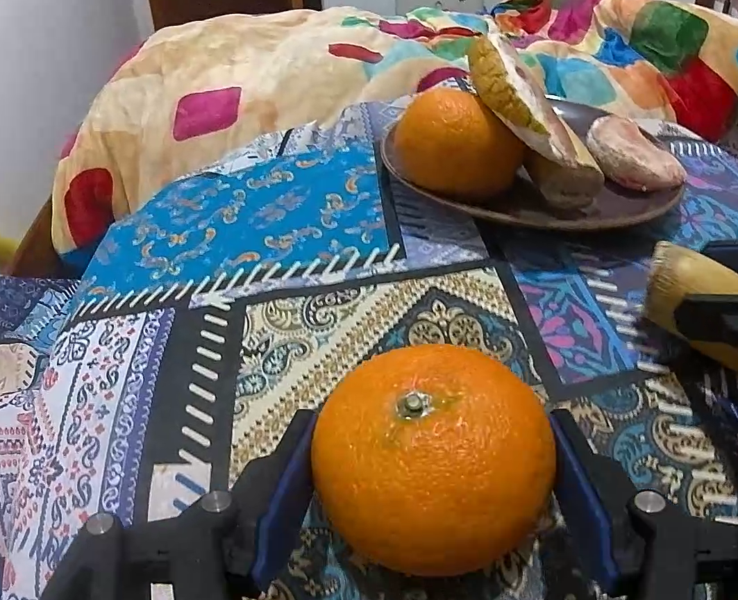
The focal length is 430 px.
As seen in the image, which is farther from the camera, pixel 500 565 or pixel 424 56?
pixel 424 56

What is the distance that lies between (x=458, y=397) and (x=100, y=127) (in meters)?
0.649

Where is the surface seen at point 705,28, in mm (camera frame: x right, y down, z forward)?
(523, -460, 424)

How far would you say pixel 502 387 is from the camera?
9.5 cm

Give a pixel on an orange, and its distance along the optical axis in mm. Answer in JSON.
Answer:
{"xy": [434, 457], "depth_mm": 83}

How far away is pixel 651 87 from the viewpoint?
472 mm

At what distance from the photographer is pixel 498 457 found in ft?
0.271

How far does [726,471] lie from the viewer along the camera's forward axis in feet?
0.335

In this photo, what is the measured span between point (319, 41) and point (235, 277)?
56.0cm

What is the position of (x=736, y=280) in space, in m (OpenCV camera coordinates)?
(0.136, -0.008, 0.116)

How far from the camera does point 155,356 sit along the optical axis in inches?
7.06

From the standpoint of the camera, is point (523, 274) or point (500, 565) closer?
point (500, 565)

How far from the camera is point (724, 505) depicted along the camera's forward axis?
9.4 centimetres

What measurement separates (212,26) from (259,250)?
25.28 inches

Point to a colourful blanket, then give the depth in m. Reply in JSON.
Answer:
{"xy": [675, 40], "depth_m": 0.481}

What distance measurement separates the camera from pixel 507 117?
16.7 centimetres

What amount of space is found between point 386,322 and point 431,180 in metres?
0.073

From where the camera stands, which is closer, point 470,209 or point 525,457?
point 525,457

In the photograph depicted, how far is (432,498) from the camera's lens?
7.9cm
